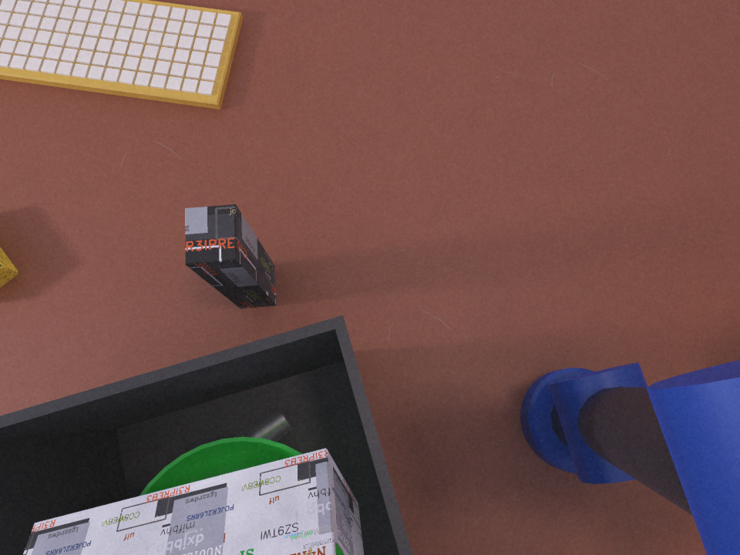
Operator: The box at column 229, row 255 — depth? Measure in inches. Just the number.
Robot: 15.7
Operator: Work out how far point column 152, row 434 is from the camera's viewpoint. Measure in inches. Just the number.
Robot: 21.1
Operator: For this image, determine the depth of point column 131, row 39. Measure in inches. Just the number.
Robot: 25.1
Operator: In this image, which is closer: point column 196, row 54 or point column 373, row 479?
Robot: point column 373, row 479
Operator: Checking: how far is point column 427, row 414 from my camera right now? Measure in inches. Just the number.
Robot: 21.4
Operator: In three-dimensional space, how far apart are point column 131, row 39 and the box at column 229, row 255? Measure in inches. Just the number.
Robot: 15.9
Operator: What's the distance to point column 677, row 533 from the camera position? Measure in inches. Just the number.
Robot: 20.4
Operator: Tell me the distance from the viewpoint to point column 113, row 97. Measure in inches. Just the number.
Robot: 24.9
